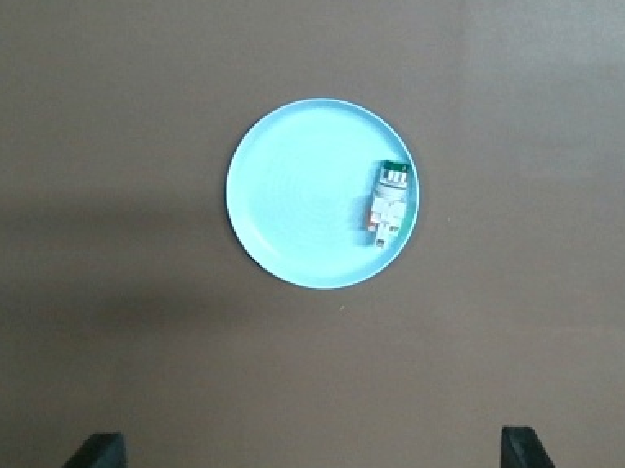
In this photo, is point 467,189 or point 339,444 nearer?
point 467,189

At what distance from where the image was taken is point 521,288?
2.057 ft

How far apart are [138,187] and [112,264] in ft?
0.283

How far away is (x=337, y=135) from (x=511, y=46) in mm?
183

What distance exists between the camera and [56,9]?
0.610 metres

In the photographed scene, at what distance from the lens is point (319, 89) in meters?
0.602

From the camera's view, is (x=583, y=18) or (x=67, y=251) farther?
(x=67, y=251)

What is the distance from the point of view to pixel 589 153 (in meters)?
0.589

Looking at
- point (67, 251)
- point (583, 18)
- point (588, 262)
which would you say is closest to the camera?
point (583, 18)

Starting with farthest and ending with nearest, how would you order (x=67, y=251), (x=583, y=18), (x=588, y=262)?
1. (x=67, y=251)
2. (x=588, y=262)
3. (x=583, y=18)

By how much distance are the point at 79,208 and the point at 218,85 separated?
0.190m

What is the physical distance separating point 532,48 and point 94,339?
0.531 meters

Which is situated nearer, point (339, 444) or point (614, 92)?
point (614, 92)

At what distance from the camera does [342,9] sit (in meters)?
0.582

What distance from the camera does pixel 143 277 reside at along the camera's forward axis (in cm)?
66.5

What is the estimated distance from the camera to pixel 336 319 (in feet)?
2.146

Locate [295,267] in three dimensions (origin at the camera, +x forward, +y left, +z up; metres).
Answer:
(0.640, 0.016, -0.033)

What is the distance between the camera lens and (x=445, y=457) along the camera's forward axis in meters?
0.678

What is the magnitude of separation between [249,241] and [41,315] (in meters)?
0.240

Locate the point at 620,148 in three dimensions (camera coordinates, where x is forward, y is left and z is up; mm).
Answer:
(585, -296, 82)

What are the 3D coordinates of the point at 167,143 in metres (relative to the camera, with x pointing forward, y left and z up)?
(0.629, 0.141, 0.089)

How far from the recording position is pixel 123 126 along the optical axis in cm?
63.0

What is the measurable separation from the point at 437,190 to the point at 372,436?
27.2cm
